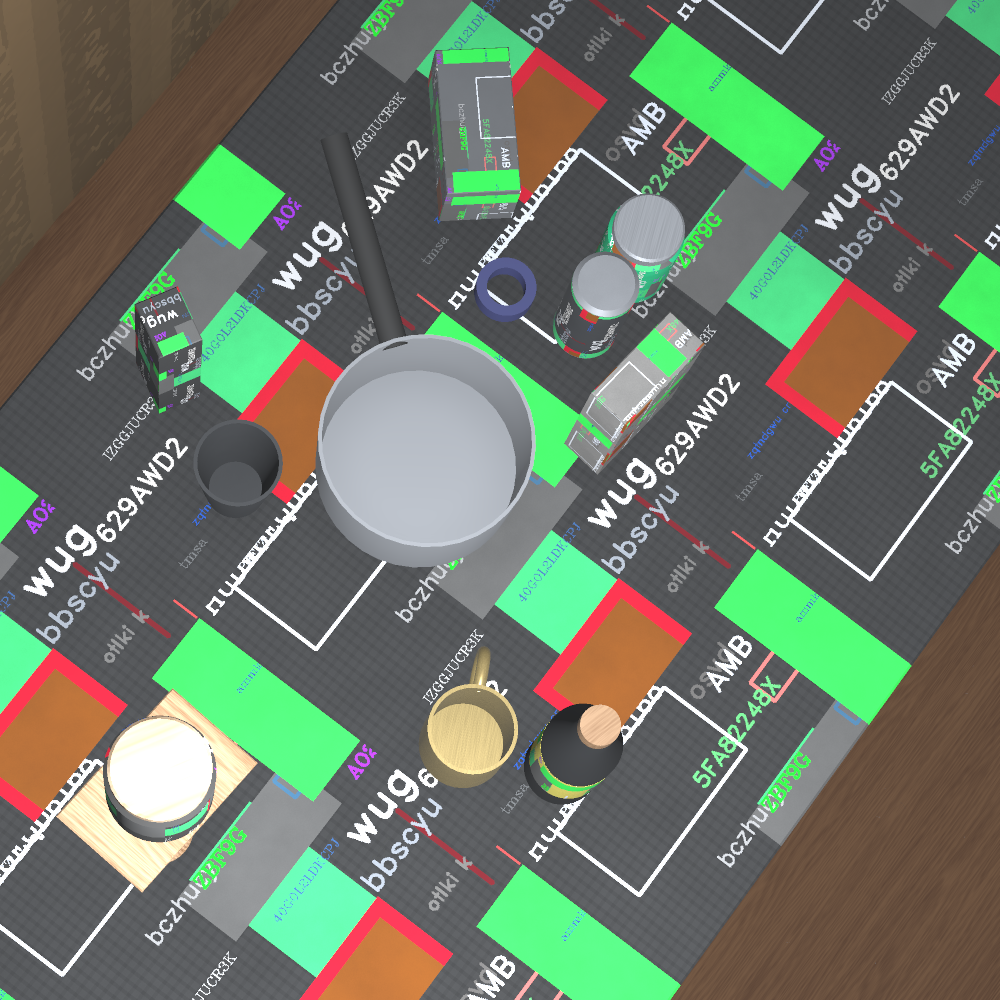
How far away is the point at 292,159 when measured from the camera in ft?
8.571

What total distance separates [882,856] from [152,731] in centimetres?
151.8

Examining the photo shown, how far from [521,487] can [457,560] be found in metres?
0.111

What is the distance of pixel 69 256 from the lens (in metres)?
3.535

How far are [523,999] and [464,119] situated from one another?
0.700 m

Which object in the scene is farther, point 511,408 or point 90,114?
point 90,114

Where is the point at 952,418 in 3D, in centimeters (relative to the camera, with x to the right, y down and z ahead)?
(37.3, -6.7, 262.4)

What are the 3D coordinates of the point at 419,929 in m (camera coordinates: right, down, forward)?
(-0.063, 0.336, 2.490)

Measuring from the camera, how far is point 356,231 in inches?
98.05

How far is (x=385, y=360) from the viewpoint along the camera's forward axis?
2.532 metres

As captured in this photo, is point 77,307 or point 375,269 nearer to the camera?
point 375,269

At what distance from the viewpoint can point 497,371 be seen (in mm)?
2505

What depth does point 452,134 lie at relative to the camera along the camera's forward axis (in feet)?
8.377

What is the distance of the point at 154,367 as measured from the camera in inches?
96.25

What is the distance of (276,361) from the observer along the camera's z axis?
257.5 centimetres

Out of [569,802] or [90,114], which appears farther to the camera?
[90,114]

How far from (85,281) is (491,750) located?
1191mm
